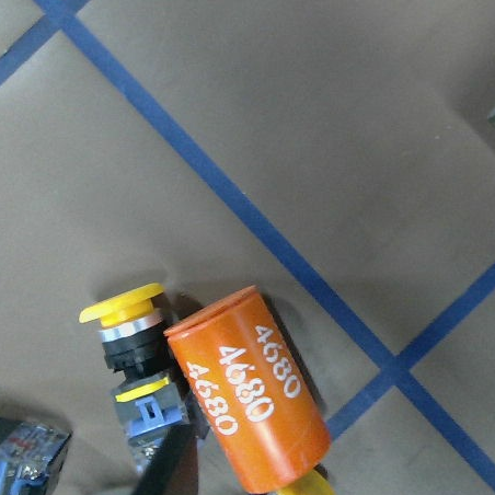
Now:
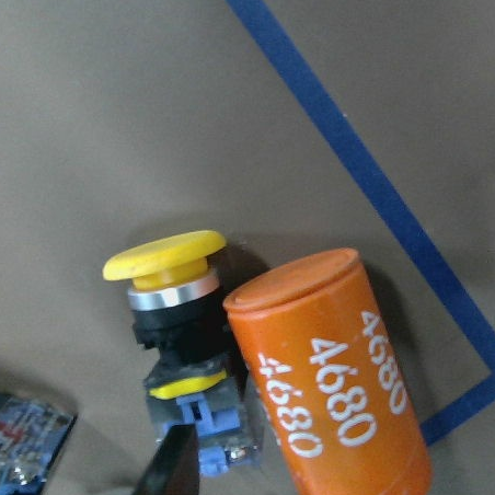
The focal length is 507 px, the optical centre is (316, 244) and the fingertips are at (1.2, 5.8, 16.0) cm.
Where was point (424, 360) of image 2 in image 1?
[328, 364]
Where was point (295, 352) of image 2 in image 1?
[209, 357]
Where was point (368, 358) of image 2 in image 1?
[263, 358]
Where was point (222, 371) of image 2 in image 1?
[165, 379]
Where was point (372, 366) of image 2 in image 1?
[267, 363]
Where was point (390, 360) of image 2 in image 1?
[283, 360]
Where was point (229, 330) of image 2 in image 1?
[170, 350]
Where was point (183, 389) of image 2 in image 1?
[138, 393]
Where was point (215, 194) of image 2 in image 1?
[158, 257]
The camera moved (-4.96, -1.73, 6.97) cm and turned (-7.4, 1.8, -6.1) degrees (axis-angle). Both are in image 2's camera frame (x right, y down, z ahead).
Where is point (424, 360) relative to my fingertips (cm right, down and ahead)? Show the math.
Same point in image 1: (328, 364)
Lens distortion: small
Without the rotation = (328, 364) rotated by (7.4, -1.8, 6.1) degrees = (303, 296)
Shift in x = 303 - 424 = -121 px
Pixels from centre = 303 - 316 = -13 px
Depth = (focal length * move right - pixels from centre * move ahead) / shift = (507 * (-4.96) - (-13) * 6.97) / (-121) = (-2514.72 - (-90.61)) / (-121) = -2424.11 / (-121) = 20.0 cm
Right of the camera = (x - centre x) * depth / focal length = (424 - 316) * 20.0 / 507 = 4.3 cm
Down from the camera = (y - centre y) * depth / focal length = (360 - 244) * 20.0 / 507 = 4.6 cm
From the fingertips = (right, down, depth) - fingertips = (4.3, 4.6, 20.0) - (1.2, 5.8, 16.0) = (3.1, -1.2, 4.0) cm
If I closed now, would that point be between the fingertips? no
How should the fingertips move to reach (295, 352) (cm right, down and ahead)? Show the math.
Same point in image 1: (209, 357)
Lens distortion: small
Without the rotation = (209, 357) rotated by (7.4, -1.8, 6.1) degrees = (187, 278)
Shift in x = 187 - 295 = -108 px
Pixels from centre = 187 - 316 = -129 px
Depth = (focal length * move right - pixels from centre * move ahead) / shift = (507 * (-4.96) - (-129) * 6.97) / (-108) = (-2514.72 - (-899.13)) / (-108) = -1615.59 / (-108) = 15.0 cm
Right of the camera = (x - centre x) * depth / focal length = (295 - 316) * 15.0 / 507 = -0.6 cm
Down from the camera = (y - centre y) * depth / focal length = (352 - 244) * 15.0 / 507 = 3.2 cm
From the fingertips = (right, down, depth) - fingertips = (-0.6, 3.2, 15.0) - (1.2, 5.8, 16.0) = (-1.8, -2.6, -1.0) cm
If I closed now, would that point be between the fingertips? no
